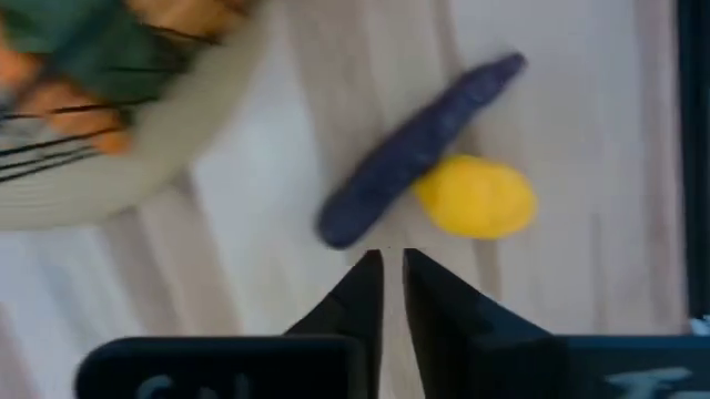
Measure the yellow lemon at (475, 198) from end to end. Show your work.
Physical size ≈ 7.3 cm
Opposite edges: (414, 183), (535, 213)
Size in the image = √((535 − 414)² + (213 − 183)²) = 125 px
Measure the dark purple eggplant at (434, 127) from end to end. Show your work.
Physical size ≈ 16.2 cm
Opposite edges: (321, 238), (511, 54)
Size in the image = √((511 − 321)² + (238 − 54)²) = 264 px
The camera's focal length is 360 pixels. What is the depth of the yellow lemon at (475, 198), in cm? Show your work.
Distance = focal length × physical size ÷ size in the image = 360 × 7.3 ÷ 125 = 21.0 cm
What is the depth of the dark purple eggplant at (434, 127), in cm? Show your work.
Distance = focal length × physical size ÷ size in the image = 360 × 16.2 ÷ 264 = 22.1 cm
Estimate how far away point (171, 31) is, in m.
0.18
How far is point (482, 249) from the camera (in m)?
0.25
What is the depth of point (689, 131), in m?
0.23
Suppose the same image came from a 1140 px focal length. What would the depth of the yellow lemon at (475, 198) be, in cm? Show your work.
Distance = focal length × physical size ÷ size in the image = 1140 × 7.3 ÷ 125 = 66.6 cm
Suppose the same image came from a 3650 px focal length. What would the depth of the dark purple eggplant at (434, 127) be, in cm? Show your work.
Distance = focal length × physical size ÷ size in the image = 3650 × 16.2 ÷ 264 = 224.0 cm
